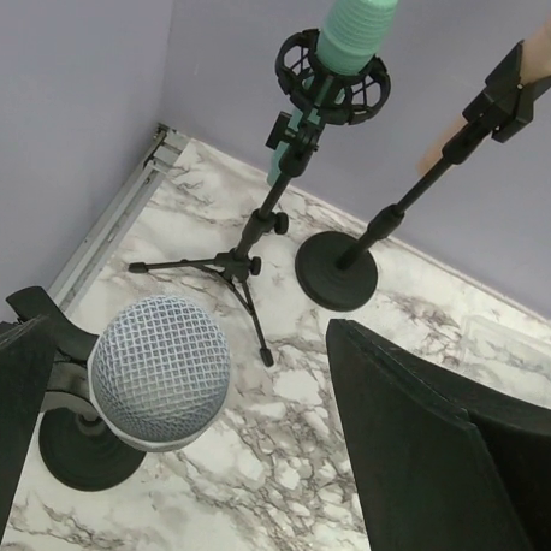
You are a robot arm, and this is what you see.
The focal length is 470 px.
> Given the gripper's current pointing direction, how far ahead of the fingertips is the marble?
In the pointing direction, the distance still to close between the jaws and the marble is 6.2 cm.
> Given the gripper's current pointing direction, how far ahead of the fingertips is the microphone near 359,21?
In the pointing direction, the distance still to close between the jaws and the microphone near 359,21 is 25.5 cm.
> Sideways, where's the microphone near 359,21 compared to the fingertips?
Seen from the wrist camera, the microphone near 359,21 is offset from the fingertips by 10.6 cm to the right.
